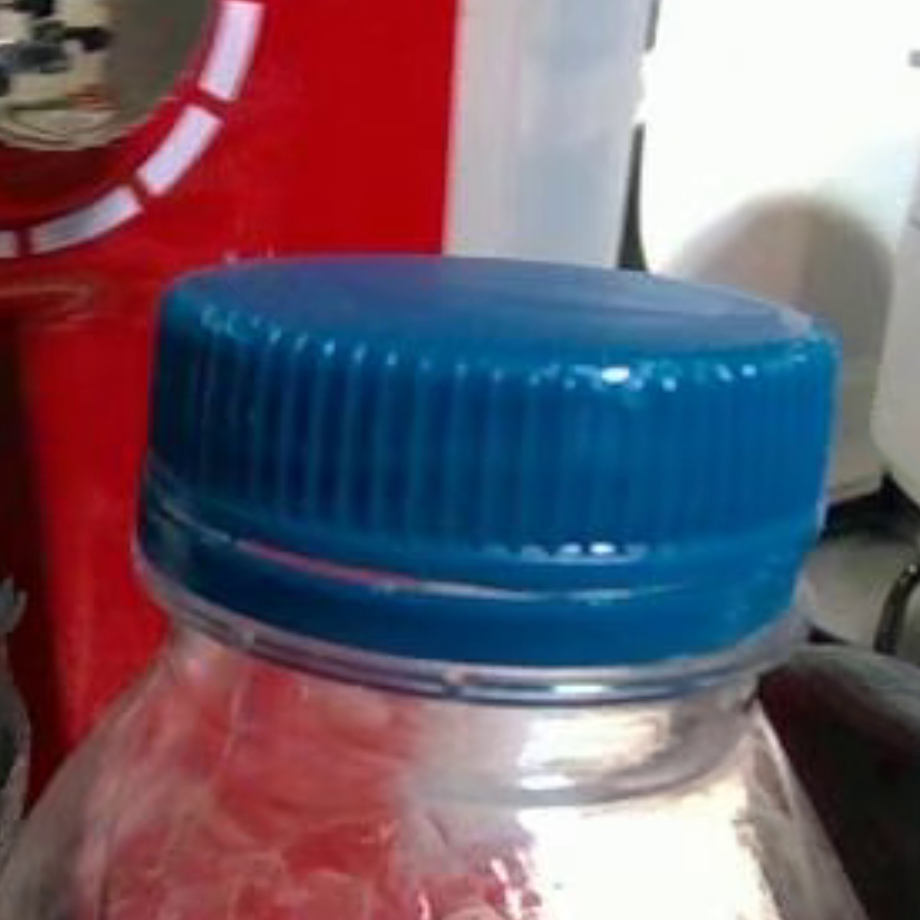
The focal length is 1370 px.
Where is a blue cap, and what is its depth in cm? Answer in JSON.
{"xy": [533, 466], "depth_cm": 5.9}
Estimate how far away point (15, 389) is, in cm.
19.9
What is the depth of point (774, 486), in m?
0.064
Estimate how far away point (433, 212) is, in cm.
20.8
